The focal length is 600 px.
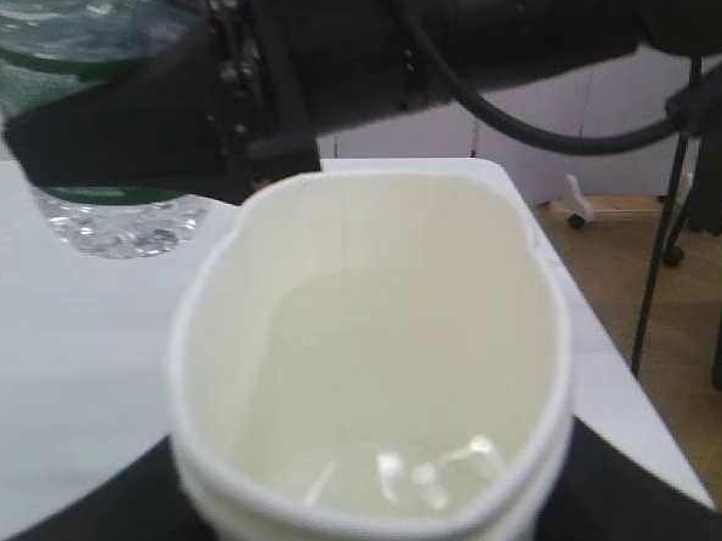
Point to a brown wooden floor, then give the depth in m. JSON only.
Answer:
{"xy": [620, 262], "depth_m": 1.785}

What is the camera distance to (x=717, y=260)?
1.803 meters

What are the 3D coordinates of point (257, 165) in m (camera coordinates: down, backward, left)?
(-0.035, -0.200, 0.035)

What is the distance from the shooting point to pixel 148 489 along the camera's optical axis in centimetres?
7.7

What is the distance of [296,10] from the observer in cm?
18.6

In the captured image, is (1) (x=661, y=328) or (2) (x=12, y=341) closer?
(2) (x=12, y=341)

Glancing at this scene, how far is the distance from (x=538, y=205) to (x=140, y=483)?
2.023m

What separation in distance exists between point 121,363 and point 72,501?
0.081 m

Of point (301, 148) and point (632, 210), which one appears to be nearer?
point (301, 148)

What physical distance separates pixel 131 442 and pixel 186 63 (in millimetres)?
164

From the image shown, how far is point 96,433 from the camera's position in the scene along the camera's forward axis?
0.874ft

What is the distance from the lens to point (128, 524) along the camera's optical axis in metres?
0.068

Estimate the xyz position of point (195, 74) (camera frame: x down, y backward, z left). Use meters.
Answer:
(-0.061, -0.187, 0.052)

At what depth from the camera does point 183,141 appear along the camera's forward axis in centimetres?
19.5

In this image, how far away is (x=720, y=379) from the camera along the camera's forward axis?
133.2cm

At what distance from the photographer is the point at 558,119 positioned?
1.804 metres

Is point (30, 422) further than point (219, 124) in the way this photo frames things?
Yes

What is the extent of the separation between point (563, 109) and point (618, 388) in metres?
1.670

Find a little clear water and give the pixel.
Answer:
(393, 474)
